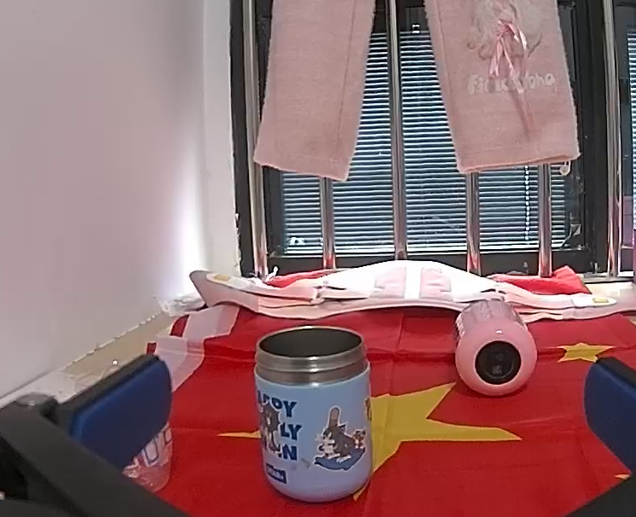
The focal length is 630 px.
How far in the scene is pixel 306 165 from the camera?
1036mm

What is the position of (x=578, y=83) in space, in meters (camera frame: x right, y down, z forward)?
(0.488, -0.327, 1.086)

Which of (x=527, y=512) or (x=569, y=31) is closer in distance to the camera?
(x=527, y=512)

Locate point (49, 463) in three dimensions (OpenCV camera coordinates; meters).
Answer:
(-0.035, 0.027, 0.073)

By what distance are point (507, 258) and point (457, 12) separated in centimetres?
47.7

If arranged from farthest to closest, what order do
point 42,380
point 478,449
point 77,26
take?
point 77,26 → point 42,380 → point 478,449

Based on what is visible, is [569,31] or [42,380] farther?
[569,31]

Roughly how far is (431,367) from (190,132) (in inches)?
27.91

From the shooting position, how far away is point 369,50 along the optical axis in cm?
102.4

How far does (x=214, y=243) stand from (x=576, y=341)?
78.1 cm

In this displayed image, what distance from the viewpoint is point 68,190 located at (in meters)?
0.789

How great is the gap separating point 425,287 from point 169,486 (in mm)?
619

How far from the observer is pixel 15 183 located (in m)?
0.672

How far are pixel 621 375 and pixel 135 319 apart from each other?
93.4cm

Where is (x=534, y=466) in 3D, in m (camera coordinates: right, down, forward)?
(0.165, 0.165, 0.455)

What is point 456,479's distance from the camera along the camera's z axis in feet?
1.459

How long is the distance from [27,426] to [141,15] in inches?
39.90

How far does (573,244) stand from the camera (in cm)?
116.2

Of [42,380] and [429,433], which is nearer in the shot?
[429,433]

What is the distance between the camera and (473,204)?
1088 millimetres

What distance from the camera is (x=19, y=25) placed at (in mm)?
651

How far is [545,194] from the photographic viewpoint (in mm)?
1060

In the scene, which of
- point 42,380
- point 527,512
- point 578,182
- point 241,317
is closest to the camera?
point 527,512
